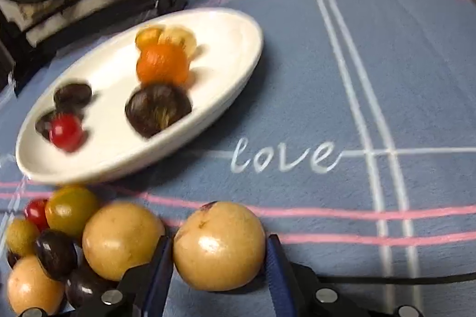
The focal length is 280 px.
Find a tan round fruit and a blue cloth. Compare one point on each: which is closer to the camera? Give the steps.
Tan round fruit: at (218, 246), depth ≈ 10.7 cm
Blue cloth: at (430, 102), depth ≈ 14.3 cm
Compare the depths: 10.7 < 14.3
Answer: tan round fruit
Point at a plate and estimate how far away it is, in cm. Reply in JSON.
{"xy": [224, 29], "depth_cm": 26.0}
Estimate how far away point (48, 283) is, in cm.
13.8
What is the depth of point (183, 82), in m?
0.229
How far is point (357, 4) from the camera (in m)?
0.240
